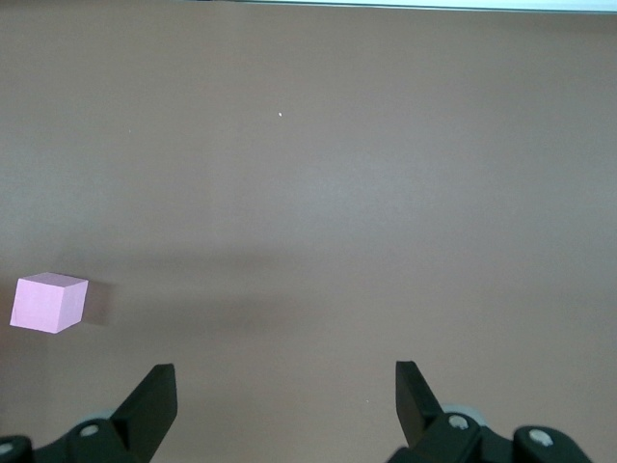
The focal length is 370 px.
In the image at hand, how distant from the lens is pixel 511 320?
1.884 feet

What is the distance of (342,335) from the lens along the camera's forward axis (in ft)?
1.849

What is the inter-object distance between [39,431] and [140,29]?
611 millimetres

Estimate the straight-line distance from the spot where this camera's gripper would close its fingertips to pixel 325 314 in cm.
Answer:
40.4

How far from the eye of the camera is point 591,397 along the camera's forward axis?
58.4cm

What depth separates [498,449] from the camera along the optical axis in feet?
0.326

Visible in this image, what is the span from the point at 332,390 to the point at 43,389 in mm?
429

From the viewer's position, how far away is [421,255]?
0.564 m

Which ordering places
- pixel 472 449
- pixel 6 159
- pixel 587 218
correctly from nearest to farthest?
pixel 472 449
pixel 6 159
pixel 587 218

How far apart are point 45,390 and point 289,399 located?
1.188 feet

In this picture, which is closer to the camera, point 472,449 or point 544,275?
point 472,449

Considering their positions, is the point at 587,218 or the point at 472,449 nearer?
the point at 472,449

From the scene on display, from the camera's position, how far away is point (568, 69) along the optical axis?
56.3 cm

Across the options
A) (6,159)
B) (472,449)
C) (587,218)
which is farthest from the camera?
(587,218)

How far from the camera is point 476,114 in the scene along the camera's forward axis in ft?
1.839

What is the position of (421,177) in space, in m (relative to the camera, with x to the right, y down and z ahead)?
(0.167, -0.084, 0.561)

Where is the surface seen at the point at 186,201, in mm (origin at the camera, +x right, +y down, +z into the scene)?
(-182, -47, 547)

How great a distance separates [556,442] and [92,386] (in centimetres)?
62.6

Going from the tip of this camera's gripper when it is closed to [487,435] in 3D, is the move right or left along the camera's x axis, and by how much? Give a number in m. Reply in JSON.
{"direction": "right", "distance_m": 0.060}

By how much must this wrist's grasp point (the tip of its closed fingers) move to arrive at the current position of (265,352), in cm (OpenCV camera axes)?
(-5.7, 12.0, 39.6)

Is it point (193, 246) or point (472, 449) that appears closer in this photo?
point (472, 449)

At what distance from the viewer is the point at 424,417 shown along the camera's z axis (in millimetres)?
113

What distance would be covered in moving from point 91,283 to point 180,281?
0.432 feet

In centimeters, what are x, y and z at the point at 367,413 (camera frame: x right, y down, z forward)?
(8.8, 27.7, 57.0)

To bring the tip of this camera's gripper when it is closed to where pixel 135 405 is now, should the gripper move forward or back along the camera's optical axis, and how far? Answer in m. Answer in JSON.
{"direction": "back", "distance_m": 0.047}

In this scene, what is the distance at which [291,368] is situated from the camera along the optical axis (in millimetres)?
562

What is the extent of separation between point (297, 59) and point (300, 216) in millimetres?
232
